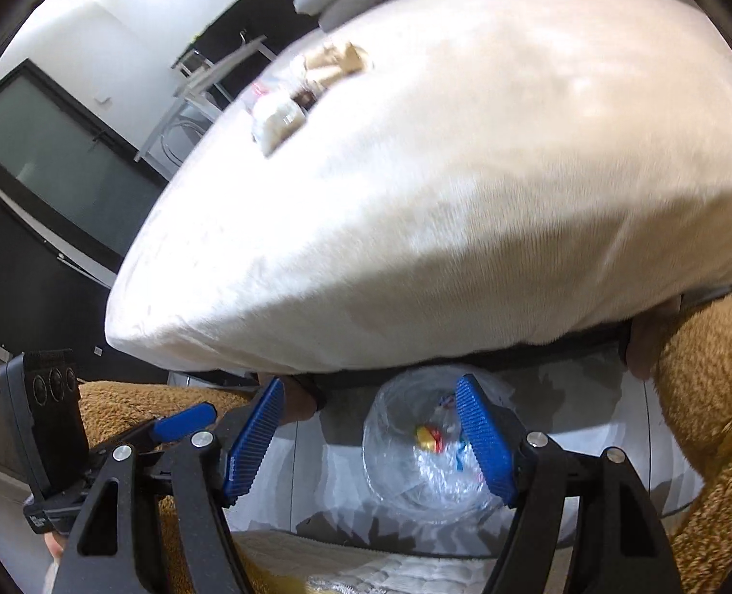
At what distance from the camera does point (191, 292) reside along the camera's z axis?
27.2 cm

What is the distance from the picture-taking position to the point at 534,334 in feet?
0.725

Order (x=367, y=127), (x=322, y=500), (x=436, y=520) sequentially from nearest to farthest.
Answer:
(x=367, y=127) < (x=436, y=520) < (x=322, y=500)

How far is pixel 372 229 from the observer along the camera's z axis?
17.2 centimetres

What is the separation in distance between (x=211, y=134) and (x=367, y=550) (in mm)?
1071

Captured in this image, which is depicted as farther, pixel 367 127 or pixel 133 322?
pixel 133 322

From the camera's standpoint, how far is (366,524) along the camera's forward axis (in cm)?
49.3

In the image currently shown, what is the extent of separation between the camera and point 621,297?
0.510 ft

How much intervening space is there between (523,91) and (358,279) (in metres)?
0.164

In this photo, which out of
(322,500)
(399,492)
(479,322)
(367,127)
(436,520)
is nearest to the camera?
(367,127)

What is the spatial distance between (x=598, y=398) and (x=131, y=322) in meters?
0.801

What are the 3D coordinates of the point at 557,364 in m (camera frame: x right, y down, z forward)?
(0.347, 0.120, 0.448)

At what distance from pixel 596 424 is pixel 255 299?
554 mm

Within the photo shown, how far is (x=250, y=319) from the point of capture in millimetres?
242

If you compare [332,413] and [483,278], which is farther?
[332,413]

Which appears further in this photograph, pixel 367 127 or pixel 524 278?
pixel 367 127

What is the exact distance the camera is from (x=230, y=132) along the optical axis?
0.482m

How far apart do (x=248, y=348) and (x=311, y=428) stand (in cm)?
47.1

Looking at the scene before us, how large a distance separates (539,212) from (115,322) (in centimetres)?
64.8

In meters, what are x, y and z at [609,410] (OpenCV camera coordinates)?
(0.428, 0.195, 0.361)

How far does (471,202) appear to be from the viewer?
144 millimetres

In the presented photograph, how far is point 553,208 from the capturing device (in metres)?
0.125

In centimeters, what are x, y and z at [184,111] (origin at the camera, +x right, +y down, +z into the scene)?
(-119.0, -123.1, 139.5)
